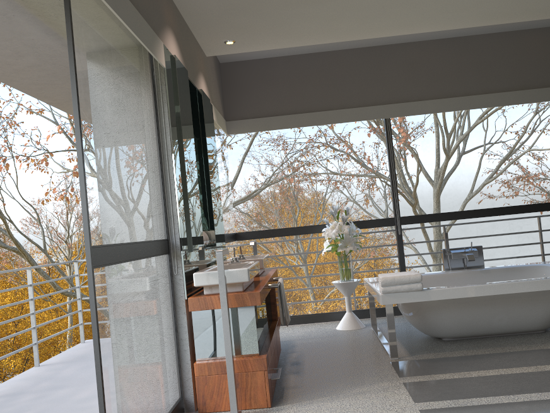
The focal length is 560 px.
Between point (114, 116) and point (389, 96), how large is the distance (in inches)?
116

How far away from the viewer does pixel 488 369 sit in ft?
12.2

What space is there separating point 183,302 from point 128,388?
126 centimetres

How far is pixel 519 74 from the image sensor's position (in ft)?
20.1

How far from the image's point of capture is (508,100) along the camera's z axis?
611 centimetres

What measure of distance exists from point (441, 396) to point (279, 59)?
13.8 ft

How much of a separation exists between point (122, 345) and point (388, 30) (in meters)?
3.58

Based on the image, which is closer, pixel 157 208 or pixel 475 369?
pixel 475 369

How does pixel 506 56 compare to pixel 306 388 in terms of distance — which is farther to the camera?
pixel 506 56

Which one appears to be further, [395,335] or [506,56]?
[506,56]

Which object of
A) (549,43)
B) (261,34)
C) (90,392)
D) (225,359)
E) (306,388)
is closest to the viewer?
(225,359)

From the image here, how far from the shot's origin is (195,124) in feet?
15.5

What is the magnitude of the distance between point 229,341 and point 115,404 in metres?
1.83

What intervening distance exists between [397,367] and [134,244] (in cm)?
221

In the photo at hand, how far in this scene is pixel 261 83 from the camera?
6.29 m

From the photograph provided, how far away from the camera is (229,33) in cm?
481

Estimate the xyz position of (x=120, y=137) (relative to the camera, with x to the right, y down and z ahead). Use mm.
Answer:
(-1441, -643, 5236)

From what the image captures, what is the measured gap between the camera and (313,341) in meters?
5.23

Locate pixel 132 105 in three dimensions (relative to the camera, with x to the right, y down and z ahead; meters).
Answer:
(-1.35, -0.96, 5.33)

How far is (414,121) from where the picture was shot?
806cm

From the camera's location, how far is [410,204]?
18.0 m

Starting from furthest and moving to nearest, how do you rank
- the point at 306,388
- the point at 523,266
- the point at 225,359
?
the point at 523,266 > the point at 306,388 > the point at 225,359

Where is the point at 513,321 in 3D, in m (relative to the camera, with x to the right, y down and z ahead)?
(1.95, 0.94, 4.53)
